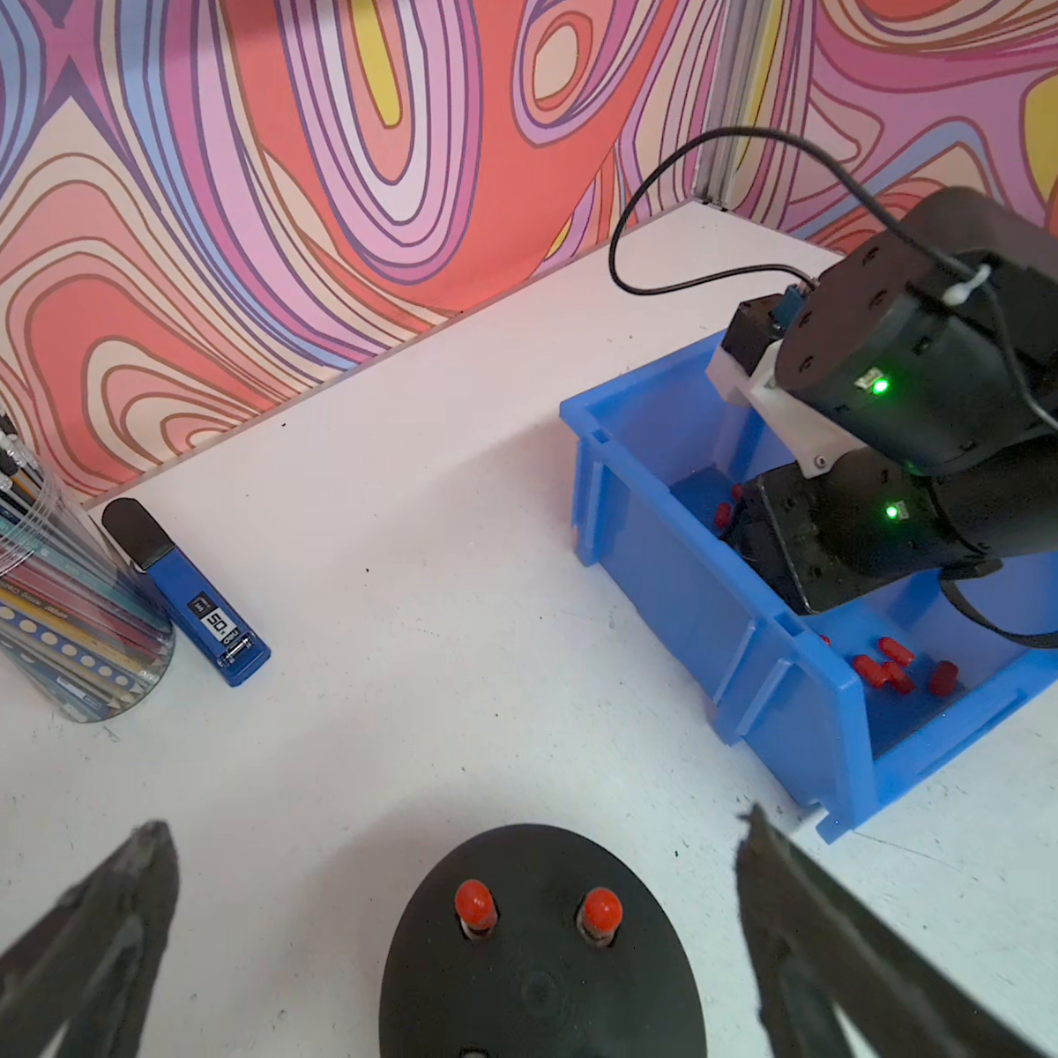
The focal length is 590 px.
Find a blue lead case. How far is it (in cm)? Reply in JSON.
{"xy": [195, 604], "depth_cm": 38.5}
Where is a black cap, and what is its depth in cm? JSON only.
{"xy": [130, 523], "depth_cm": 41.4}
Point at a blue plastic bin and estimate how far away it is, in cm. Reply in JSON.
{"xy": [847, 743], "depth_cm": 24.6}
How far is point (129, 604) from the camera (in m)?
0.373
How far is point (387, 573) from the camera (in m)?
0.441
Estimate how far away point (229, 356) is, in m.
0.557
